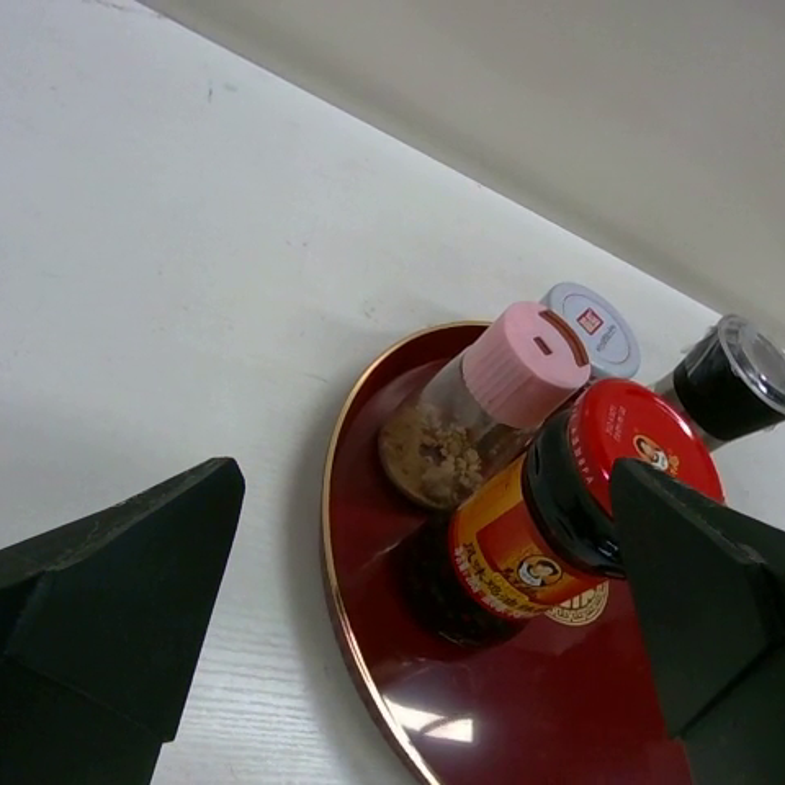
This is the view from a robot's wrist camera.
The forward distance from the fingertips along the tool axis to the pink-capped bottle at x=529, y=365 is four inches.
